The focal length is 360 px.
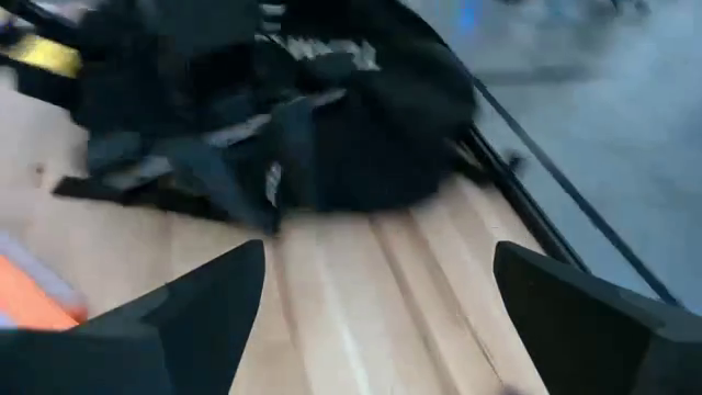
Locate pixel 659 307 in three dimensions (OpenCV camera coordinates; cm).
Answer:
(5.9, 2.1, 6.7)

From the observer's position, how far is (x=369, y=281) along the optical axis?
0.36 meters

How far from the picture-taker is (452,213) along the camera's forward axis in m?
0.43

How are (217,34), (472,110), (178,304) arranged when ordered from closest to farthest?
(178,304), (217,34), (472,110)

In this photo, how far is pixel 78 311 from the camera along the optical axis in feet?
0.97

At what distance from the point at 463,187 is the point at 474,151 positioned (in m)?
0.06

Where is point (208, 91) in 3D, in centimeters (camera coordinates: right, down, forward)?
(-9.4, -7.1, 23.5)

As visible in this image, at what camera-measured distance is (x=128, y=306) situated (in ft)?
0.21

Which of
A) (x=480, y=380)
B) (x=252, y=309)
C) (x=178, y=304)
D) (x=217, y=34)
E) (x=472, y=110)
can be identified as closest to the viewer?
(x=178, y=304)

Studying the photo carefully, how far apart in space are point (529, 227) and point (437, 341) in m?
0.20

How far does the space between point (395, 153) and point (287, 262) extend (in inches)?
6.95

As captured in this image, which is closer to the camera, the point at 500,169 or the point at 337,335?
the point at 337,335

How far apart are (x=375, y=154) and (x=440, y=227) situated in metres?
0.12

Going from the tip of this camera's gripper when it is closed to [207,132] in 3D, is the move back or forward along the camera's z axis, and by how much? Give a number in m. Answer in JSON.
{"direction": "forward", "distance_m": 0.138}

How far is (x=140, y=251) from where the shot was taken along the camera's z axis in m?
0.34

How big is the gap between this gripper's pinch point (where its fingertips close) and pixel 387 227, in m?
0.30

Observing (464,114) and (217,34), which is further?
(464,114)

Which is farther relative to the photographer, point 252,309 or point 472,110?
point 472,110

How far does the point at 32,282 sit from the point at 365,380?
291 millimetres

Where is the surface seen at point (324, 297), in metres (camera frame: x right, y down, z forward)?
(-0.025, 0.095, 0.342)

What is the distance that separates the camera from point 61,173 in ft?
1.24

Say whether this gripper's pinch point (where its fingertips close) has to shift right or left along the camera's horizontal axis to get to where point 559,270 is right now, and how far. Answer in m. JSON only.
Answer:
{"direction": "right", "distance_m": 0.039}

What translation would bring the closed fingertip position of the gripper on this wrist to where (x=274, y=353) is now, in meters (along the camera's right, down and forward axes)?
(-0.076, 0.115, 0.195)

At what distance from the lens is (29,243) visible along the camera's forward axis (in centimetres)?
32.8

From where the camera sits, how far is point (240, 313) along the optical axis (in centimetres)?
8.6

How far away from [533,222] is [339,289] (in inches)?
10.16

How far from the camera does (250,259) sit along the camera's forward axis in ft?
0.30
